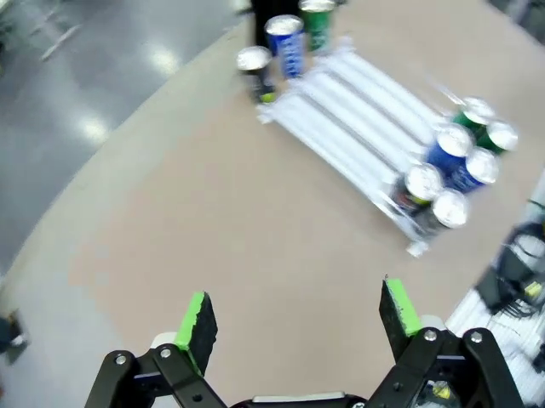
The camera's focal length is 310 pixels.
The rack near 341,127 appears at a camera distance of 53.8 cm.
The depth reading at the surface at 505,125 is 35.9 cm.
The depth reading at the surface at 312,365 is 45.9 cm.
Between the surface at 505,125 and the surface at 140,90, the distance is 200.7 cm.
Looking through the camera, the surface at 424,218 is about 40.4 cm away.
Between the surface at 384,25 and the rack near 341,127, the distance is 30.5 cm.
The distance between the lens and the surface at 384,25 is 58.7 cm.
